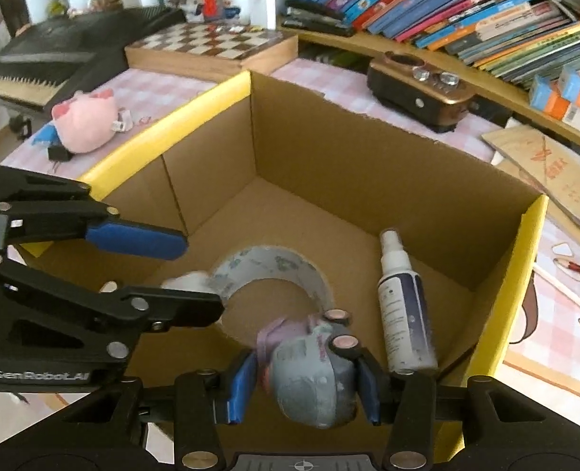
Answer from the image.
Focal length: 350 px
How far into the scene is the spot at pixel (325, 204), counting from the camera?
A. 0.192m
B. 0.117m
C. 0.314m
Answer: C
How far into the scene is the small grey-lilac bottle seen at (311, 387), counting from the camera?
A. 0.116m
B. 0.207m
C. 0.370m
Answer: A
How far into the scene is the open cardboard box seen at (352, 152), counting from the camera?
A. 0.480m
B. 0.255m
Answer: B
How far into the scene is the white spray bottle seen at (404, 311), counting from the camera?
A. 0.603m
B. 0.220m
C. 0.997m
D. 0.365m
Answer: B
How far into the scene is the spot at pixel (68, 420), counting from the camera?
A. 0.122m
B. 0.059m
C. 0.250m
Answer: B
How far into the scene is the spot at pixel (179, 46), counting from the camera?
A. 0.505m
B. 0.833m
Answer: A
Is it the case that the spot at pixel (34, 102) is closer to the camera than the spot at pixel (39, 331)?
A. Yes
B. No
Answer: B
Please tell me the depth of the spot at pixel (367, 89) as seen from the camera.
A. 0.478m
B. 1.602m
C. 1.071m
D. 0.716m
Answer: A
